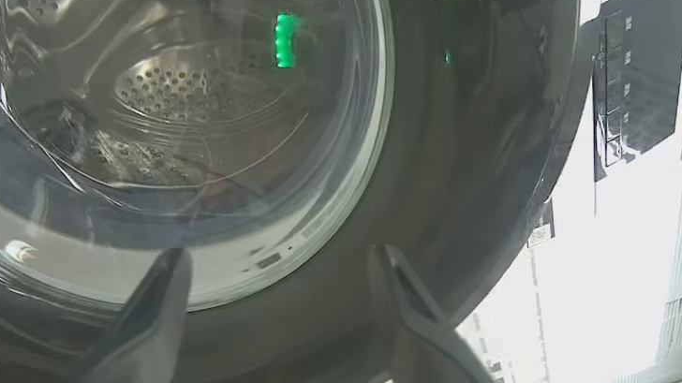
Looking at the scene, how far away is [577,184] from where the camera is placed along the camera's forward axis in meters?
0.408

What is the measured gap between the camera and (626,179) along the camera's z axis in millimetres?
426

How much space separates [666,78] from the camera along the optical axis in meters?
0.379

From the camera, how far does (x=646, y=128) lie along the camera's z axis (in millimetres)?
402

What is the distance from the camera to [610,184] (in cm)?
42.3

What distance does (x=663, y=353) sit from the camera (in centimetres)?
226.4

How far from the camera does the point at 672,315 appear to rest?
2.129 metres

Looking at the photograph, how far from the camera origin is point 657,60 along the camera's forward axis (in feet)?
1.200
